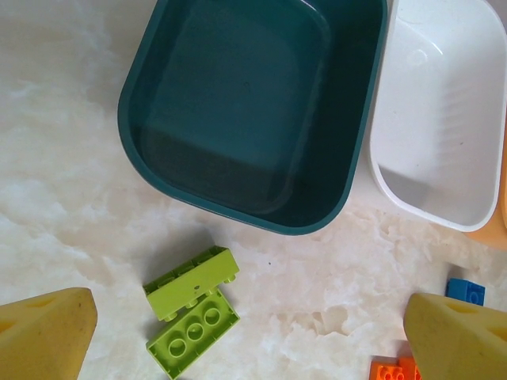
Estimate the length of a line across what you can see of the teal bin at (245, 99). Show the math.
True size ≈ 16.8 cm
Opposite edges: (131, 67), (365, 124)
Size in pixels = √((365 − 131)² + (124 − 67)²) = 241 px
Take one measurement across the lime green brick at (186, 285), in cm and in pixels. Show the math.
True size ≈ 6.2 cm
Opposite edges: (151, 306), (233, 259)
Size in pixels = √((233 − 151)² + (306 − 259)²) = 95 px
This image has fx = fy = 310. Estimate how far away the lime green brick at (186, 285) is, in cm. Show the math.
Depth = focal length × true size / size in pixels = 310 × 6.2 / 95 = 20.2 cm
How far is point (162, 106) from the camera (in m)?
0.243
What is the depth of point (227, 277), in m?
0.222
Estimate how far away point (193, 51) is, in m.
0.257
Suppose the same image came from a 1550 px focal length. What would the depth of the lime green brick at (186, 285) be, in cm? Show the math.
Depth = focal length × true size / size in pixels = 1550 × 6.2 / 95 = 101.2 cm
